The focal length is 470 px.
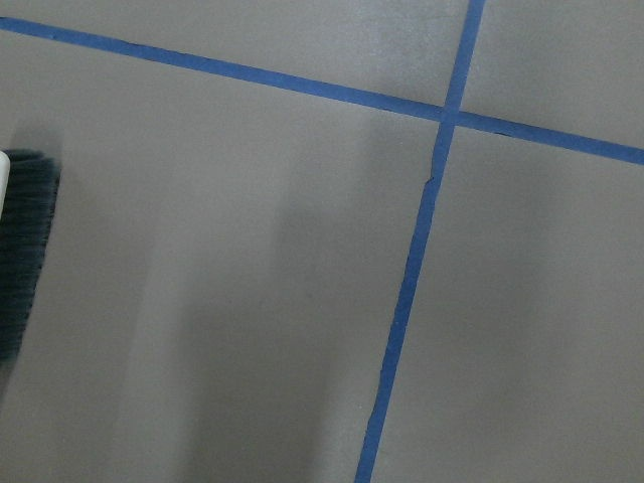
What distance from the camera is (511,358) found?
30.0 cm

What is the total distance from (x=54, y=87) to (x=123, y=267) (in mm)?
139

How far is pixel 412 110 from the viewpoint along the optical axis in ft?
1.020

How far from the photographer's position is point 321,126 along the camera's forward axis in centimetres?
31.5

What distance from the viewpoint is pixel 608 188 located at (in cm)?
29.9

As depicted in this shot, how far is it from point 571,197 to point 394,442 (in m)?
0.196

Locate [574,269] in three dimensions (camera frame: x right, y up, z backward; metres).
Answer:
(0.161, -0.019, -0.299)

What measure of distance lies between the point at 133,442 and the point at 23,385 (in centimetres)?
8.9

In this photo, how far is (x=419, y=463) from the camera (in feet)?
0.990

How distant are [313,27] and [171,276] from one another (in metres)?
0.196

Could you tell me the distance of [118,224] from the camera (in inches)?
12.78

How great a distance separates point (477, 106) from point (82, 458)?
14.17 inches

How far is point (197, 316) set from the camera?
31.8 centimetres

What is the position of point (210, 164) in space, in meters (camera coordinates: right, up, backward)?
(-0.078, 0.052, -0.321)

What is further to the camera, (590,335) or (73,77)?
(73,77)

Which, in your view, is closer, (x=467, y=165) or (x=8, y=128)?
(x=467, y=165)

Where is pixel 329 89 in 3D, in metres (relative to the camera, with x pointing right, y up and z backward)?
(0.004, 0.102, -0.316)

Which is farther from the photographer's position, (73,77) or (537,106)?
(73,77)

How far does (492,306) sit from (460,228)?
0.054 metres

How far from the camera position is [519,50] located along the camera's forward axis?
12.08 inches

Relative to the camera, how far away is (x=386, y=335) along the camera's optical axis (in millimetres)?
307
